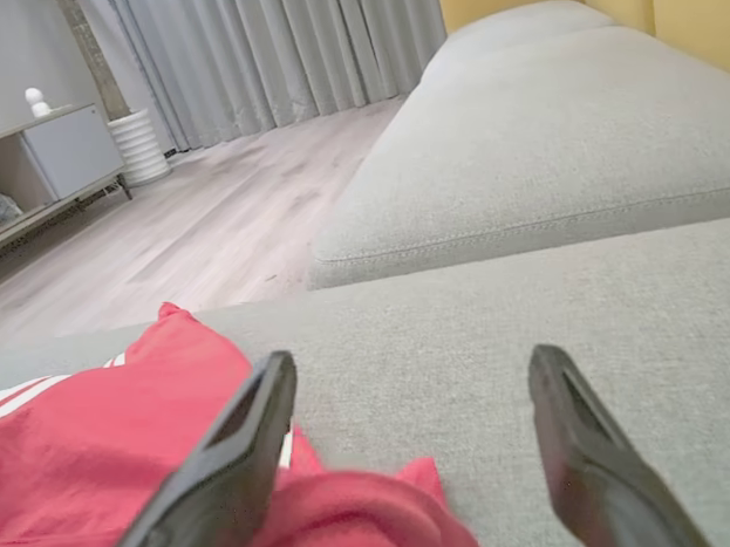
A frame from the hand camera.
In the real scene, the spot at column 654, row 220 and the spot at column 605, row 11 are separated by 64 inches, point to point.
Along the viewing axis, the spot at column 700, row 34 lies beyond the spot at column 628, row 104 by 13 inches.
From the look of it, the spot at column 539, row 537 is 7 inches from the camera.
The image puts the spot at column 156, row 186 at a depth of 127 inches.
